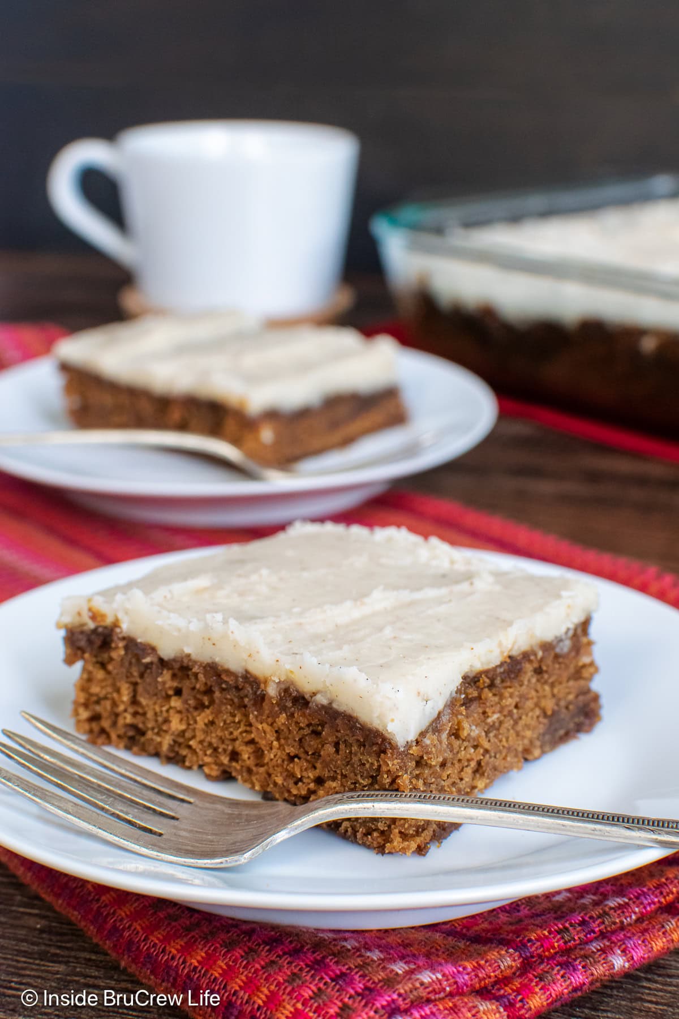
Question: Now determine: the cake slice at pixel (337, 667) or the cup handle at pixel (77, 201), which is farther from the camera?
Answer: The cup handle

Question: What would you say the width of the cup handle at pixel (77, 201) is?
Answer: 0.026 metres

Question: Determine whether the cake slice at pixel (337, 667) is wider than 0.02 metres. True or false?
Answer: True

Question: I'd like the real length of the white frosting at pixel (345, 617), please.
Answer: 0.106 metres

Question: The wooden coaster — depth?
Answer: 0.647 metres

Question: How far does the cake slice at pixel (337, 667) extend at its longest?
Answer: 0.106 metres

